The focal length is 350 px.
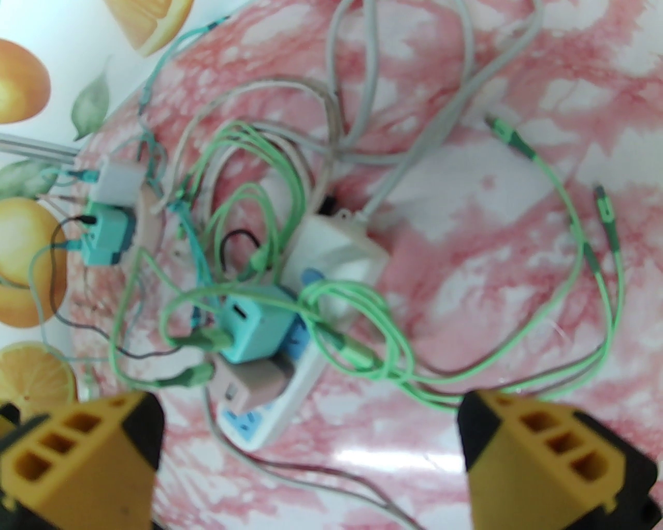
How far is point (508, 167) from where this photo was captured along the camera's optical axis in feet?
0.565

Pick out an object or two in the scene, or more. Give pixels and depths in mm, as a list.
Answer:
- teal cube-shaped charger plug (257, 323): 174 mm

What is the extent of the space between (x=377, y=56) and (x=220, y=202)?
0.599ft

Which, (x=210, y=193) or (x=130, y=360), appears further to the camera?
(x=130, y=360)

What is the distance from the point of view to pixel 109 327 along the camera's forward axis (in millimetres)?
431

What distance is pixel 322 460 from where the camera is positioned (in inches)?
8.96

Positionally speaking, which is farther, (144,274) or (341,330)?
(144,274)

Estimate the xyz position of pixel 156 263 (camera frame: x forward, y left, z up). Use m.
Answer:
(0.354, 0.169, -0.013)

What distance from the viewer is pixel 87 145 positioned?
0.549 meters

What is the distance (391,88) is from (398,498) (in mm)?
292

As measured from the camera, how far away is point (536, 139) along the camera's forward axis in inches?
6.37

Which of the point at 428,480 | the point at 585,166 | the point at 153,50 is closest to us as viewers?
the point at 585,166

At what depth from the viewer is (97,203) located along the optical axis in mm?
312

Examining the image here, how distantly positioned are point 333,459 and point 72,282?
1.918 feet

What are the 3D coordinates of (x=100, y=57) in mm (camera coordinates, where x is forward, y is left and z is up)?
(376, 316, 291)

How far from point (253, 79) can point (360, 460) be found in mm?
333

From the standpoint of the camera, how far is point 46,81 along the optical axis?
37.6 cm

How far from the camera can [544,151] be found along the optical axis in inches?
6.27
